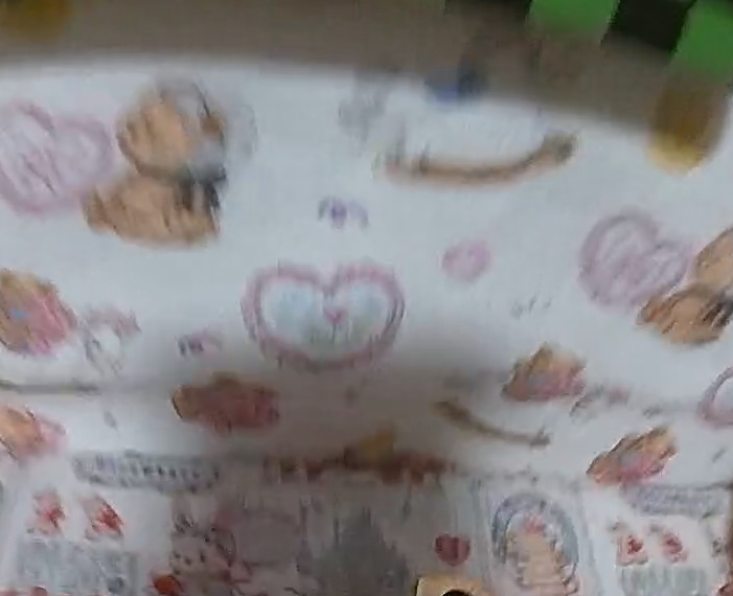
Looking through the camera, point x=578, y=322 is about 0.154 meters away.
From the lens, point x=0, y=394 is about 0.158 meters away.
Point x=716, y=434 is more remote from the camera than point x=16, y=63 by 0.077 meters.
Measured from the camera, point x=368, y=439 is 0.180 meters away.
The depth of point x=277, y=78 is 0.117 meters.
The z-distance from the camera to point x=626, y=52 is 0.116 meters.
